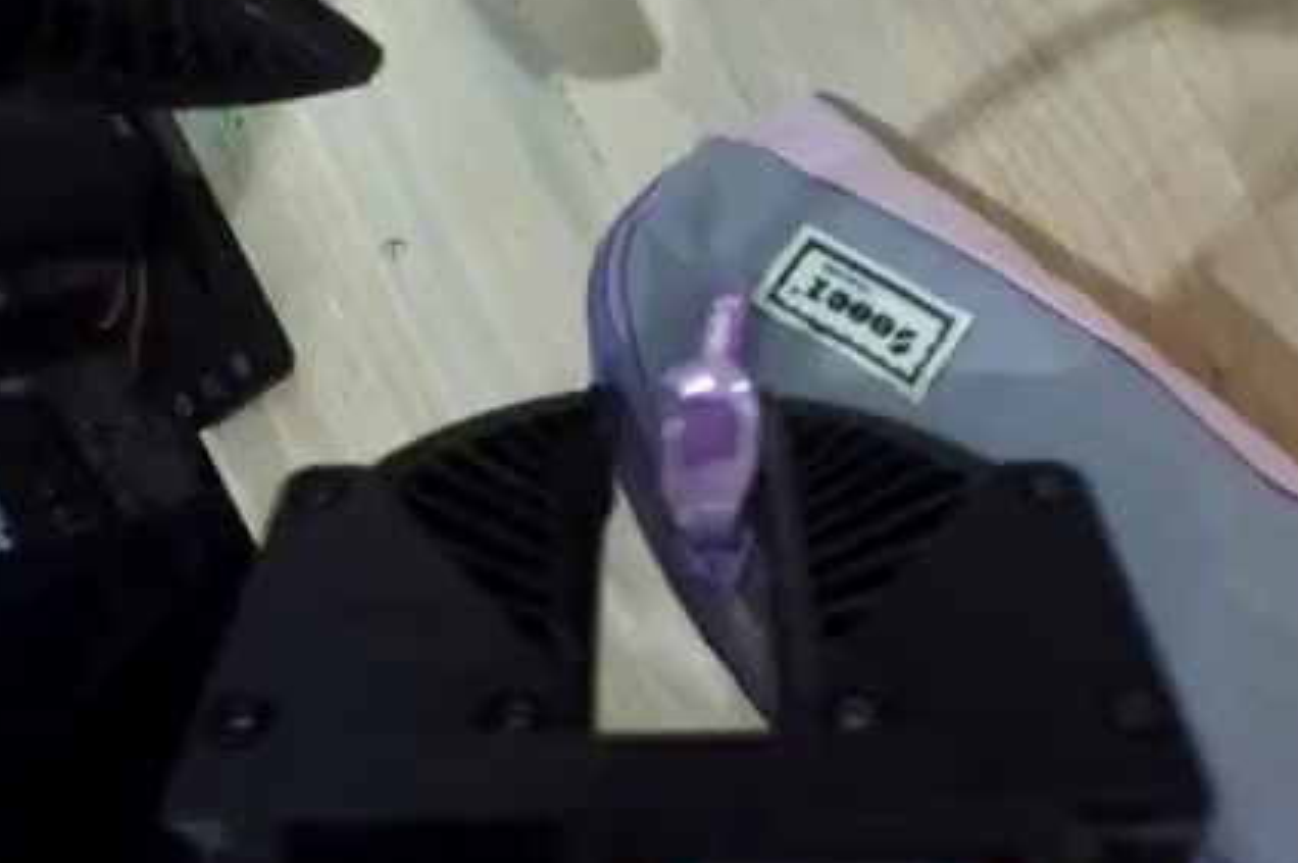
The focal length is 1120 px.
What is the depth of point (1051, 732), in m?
0.115
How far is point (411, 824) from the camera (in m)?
0.109
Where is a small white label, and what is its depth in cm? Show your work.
Location: (834, 295)
Edge pixels: (777, 261), (946, 359)
Span in the image = √((946 - 777)² + (359 - 261)²) = 195 px
True span ≈ 3.9 cm
Depth = focal length · true span / span in the image = 1120 · 3.9 / 195 = 22.4 cm
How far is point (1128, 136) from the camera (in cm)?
23.8
